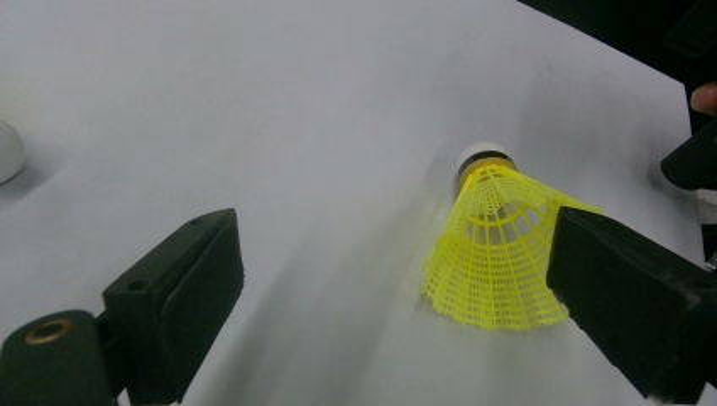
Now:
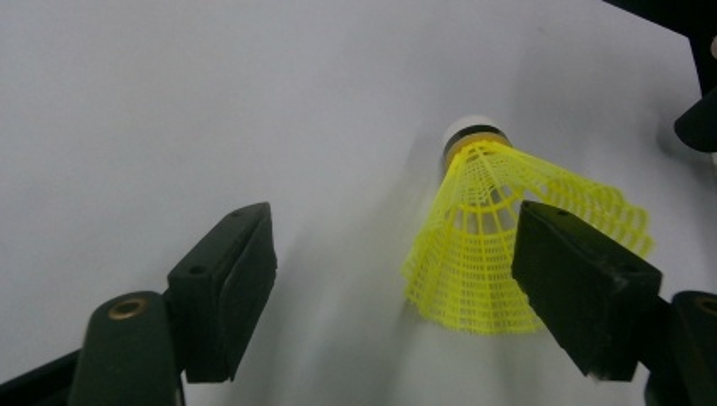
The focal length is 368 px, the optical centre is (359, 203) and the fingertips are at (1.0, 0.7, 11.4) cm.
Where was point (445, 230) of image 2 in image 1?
[458, 239]
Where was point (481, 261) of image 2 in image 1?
[486, 267]
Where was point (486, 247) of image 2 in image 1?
[491, 256]
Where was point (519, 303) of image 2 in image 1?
[518, 306]
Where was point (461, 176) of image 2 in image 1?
[475, 193]
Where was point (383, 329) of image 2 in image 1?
[396, 320]
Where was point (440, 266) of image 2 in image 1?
[452, 269]
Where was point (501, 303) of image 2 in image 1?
[502, 304]
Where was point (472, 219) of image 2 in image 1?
[480, 231]
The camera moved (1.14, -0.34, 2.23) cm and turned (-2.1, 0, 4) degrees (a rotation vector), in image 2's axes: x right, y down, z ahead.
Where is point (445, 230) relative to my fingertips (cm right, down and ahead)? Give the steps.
Same point in image 1: (458, 239)
Lens distortion: small
Corrected for the turn = (458, 239) rotated by (2.1, 0, -4) degrees = (460, 218)
Shift in x = 460 - 445 = 15 px
Pixels from centre = 460 - 359 = 101 px
Depth = (focal length * move right - pixels from centre * move ahead) / shift = (368 * 1.14 - 101 * 2.23) / 15 = (419.52 - 225.23) / 15 = 194.29 / 15 = 13.0 cm
Right of the camera = (x - centre x) * depth / focal length = (445 - 359) * 13.0 / 368 = 3.0 cm
Down from the camera = (y - centre y) * depth / focal length = (230 - 203) * 13.0 / 368 = 1.0 cm
From the fingertips = (right, down, depth) - fingertips = (3.0, 1.0, 13.0) - (1.0, 0.7, 11.4) = (2.0, 0.3, 1.6) cm
Between the fingers? no
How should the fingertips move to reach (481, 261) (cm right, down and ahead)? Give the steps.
Same point in image 1: (486, 267)
Lens distortion: small
Corrected for the turn = (486, 267) rotated by (2.1, 0, -4) degrees = (489, 244)
Shift in y = 244 - 261 = -17 px
Pixels from centre = 244 - 203 = 41 px
Depth = (focal length * move down - pixels from centre * move ahead) / shift = (368 * (-0.34) - 41 * 2.23) / (-17) = (-125.12 - 91.43) / (-17) = -216.55 / (-17) = 12.7 cm
Right of the camera = (x - centre x) * depth / focal length = (481 - 359) * 12.7 / 368 = 4.2 cm
Down from the camera = (y - centre y) * depth / focal length = (261 - 203) * 12.7 / 368 = 2.0 cm
From the fingertips = (right, down, depth) - fingertips = (4.2, 2.0, 12.7) - (1.0, 0.7, 11.4) = (3.2, 1.3, 1.3) cm
Between the fingers? maybe
